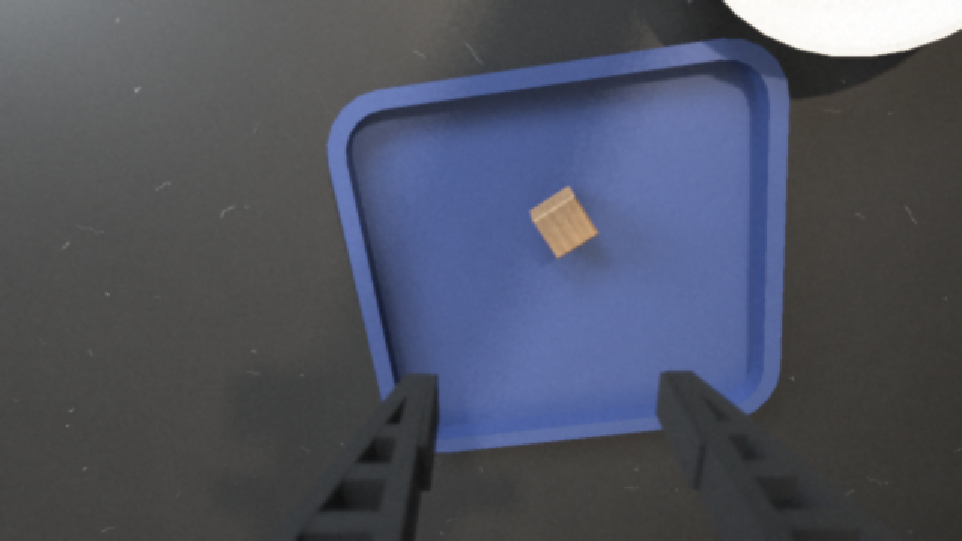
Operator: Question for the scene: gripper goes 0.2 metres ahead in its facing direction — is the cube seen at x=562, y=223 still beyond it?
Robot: No
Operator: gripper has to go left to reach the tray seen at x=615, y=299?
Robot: No
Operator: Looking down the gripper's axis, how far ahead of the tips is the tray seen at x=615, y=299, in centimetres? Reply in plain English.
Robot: Measured along the approach axis, the fingertips are short of the tray seen at x=615, y=299 by 15.3 centimetres.
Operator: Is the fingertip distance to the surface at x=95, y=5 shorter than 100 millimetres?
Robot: No
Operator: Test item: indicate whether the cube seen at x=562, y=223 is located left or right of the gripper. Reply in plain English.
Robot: To center on the cube seen at x=562, y=223, the arm must translate right.
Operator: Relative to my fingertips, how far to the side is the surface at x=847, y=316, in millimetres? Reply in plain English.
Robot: I need to move sideways to line up with the surface at x=847, y=316, and the move is 158 millimetres right.
